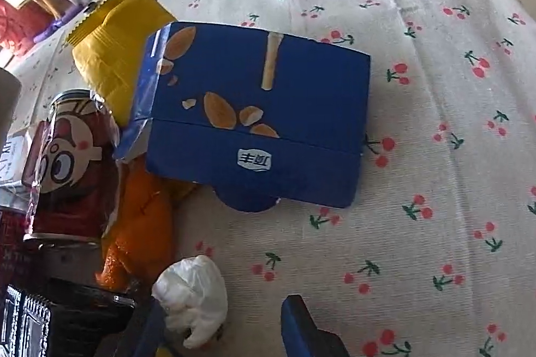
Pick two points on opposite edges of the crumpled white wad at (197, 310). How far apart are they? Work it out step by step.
True span ≈ 3.5 cm
Opposite edges: (176, 261), (210, 339)
Span in the image = √((210 - 176)² + (339 - 261)²) = 85 px
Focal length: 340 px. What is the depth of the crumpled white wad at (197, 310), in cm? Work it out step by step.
Depth = focal length · true span / span in the image = 340 · 3.5 / 85 = 14.0 cm
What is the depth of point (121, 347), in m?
0.088
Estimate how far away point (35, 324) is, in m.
0.108
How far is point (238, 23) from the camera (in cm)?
18.1
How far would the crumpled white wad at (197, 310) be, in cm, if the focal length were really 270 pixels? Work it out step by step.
Depth = focal length · true span / span in the image = 270 · 3.5 / 85 = 11.1 cm
